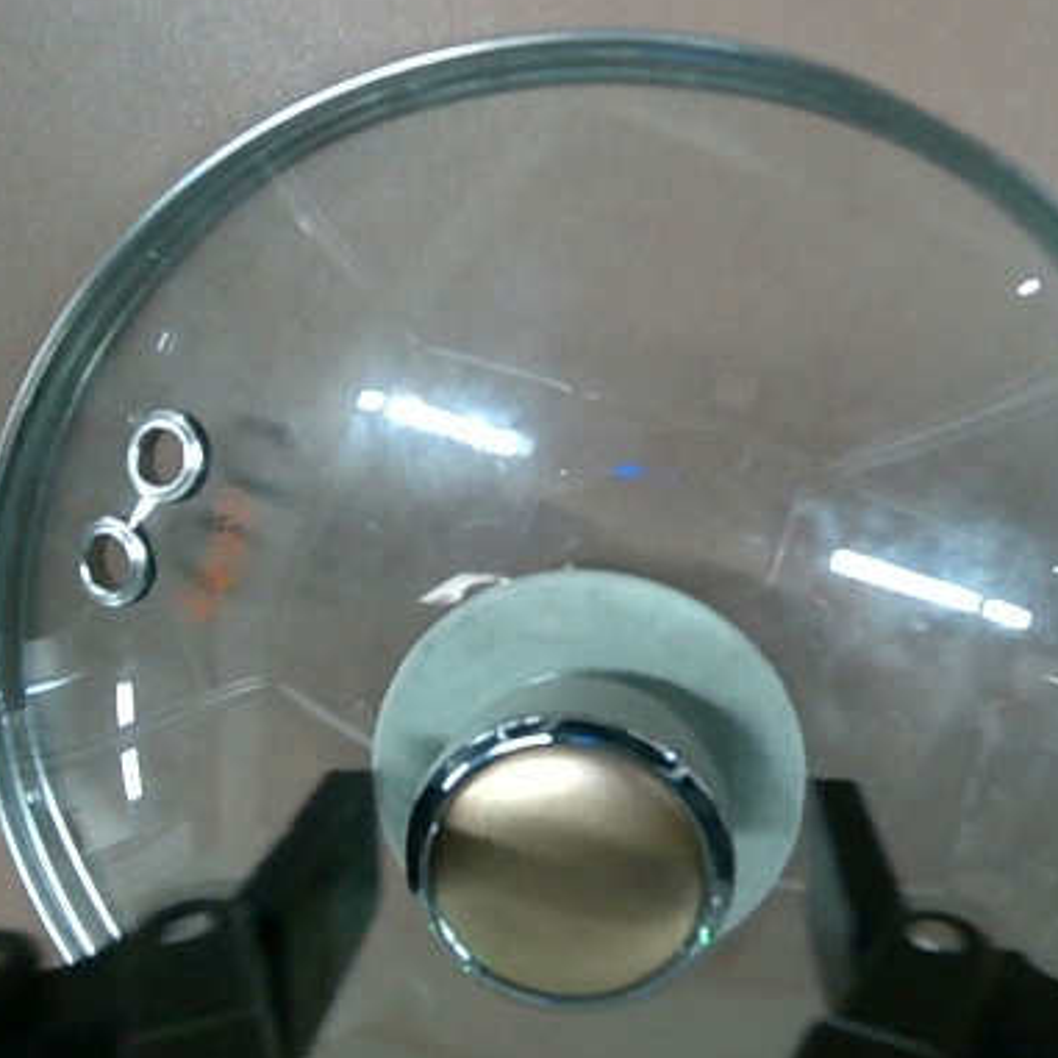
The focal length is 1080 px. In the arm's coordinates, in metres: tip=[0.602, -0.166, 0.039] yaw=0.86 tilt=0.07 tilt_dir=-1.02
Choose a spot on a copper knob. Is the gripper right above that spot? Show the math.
Copper knob: pixel (570, 862)
Going straight down, the gripper lands at: (590, 863)
Offset right in the image ≈ 0.000 m
Offset up in the image ≈ 0.014 m
Image right, in the arm's axes = (cos(yaw), sin(yaw)) = (cos(0.86), sin(0.86)) = (0.652, 0.758)
Image up, in the arm's axes = (-sin(yaw), cos(yaw)) = (-0.758, 0.652)
Move = offset right × image right + offset up × image up = 0.000 × (0.652, 0.758) + 0.014 × (-0.758, 0.652) = (-0.011, 0.009) m
Target = tip + move = (0.602, -0.166) + (-0.011, 0.009) = (0.591, -0.157) m
Distance to move = √((-0.011)² + 0.009²) = 0.014 m
Lined up (within 0.02 m)? 0.014 < 0.02, so yes
